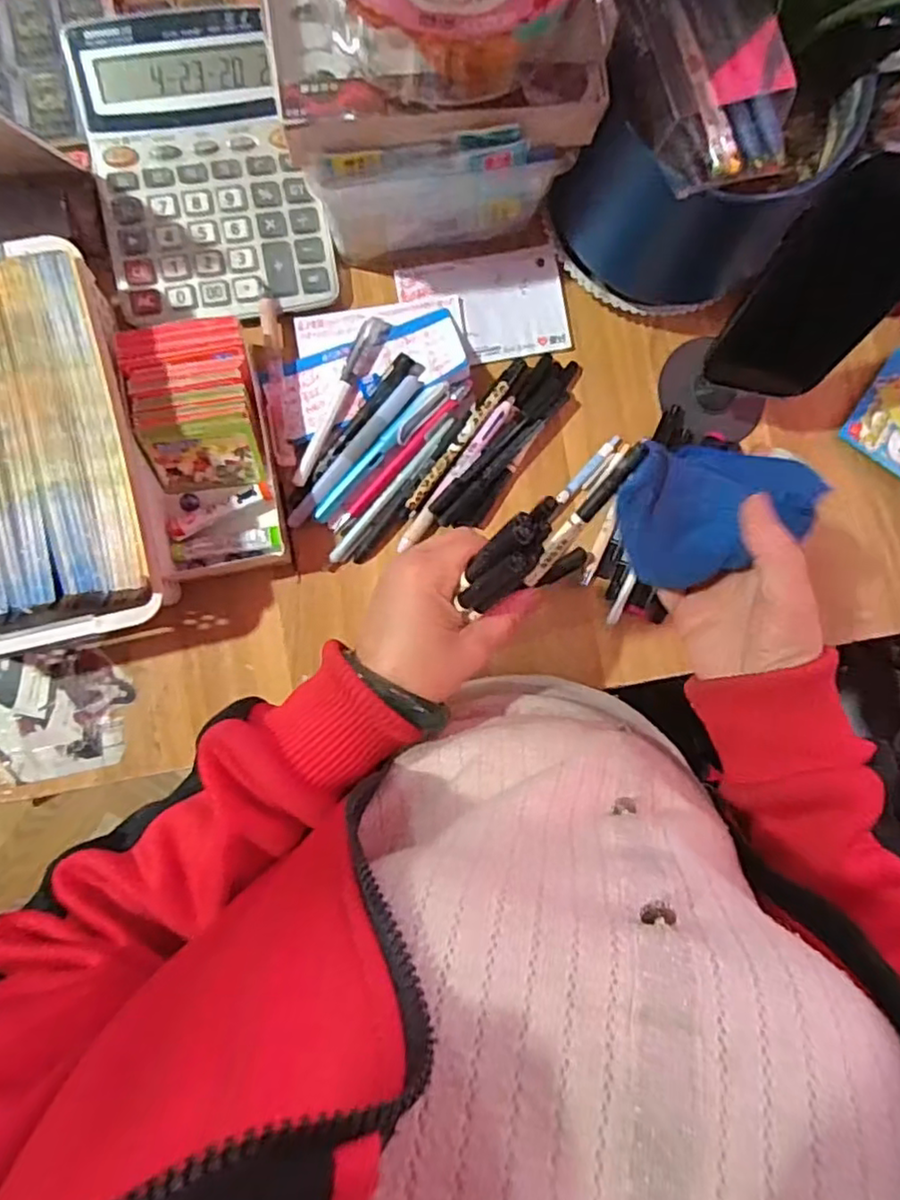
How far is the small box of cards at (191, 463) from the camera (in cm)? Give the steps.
Edges: (176, 322), (232, 571)
Actual size across the view ≈ 18.3 cm
Size in the image = √((232 − 176)² + (571 − 322)²) = 255 px
Focal length ≈ 650 px
Distance from the camera = focal length × actual size ÷ size in the image = 650 × 18.3 ÷ 255 = 46.6 cm
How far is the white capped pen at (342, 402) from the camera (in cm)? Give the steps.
Edges: (380, 318), (297, 488)
Actual size across the view ≈ 14.0 cm
Size in the image = √((380 − 297)² + (488 − 318)²) = 189 px
Distance from the camera = focal length × actual size ÷ size in the image = 650 × 14.0 ÷ 189 = 48.1 cm
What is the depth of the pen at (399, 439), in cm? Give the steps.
Edges: (460, 380), (323, 523)
Actual size across the view ≈ 14.9 cm
Size in the image = √((460 − 323)² + (523 − 380)²) = 198 px
Distance from the camera = focal length × actual size ÷ size in the image = 650 × 14.9 ÷ 198 = 48.9 cm
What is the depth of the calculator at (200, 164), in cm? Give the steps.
Edges: (173, 11), (244, 320)
Actual size across the view ≈ 22.6 cm
Size in the image = √((244 − 173)² + (320 − 11)²) = 317 px
Distance from the camera = focal length × actual size ÷ size in the image = 650 × 22.6 ÷ 317 = 46.3 cm
